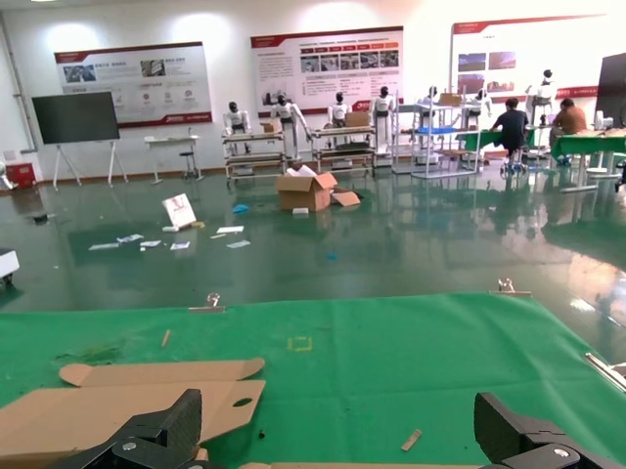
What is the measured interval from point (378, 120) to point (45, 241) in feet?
17.146

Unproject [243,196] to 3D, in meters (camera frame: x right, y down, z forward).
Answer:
(-1.033, -0.575, 5.506)

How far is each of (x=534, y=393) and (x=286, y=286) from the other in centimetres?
234.4

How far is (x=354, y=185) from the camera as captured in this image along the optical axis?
5.960 meters

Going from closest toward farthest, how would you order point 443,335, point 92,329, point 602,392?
point 602,392
point 443,335
point 92,329

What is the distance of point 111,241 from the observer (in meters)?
3.825

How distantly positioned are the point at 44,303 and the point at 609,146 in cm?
572.8

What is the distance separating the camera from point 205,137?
6779 millimetres

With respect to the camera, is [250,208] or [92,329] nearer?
[92,329]

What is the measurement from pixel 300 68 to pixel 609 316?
5814 millimetres

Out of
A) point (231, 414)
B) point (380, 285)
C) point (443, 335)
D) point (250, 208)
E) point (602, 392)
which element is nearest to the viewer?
point (231, 414)

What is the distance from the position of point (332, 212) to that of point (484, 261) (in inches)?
77.00

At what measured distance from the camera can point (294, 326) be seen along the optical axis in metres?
0.678

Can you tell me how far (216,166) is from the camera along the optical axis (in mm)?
6955

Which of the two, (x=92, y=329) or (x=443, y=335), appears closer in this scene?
(x=443, y=335)

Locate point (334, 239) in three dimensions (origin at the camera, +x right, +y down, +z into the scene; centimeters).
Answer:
(18.1, 2.8, 368.5)

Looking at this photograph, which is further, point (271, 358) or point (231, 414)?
point (271, 358)

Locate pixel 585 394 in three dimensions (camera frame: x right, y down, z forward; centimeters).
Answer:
(34.0, 19.8, 47.6)

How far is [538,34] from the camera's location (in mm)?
6254

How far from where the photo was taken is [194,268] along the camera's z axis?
3.134 meters

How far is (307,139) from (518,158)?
359.4 centimetres

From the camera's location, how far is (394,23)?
6.420 metres

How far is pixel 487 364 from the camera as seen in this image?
545mm
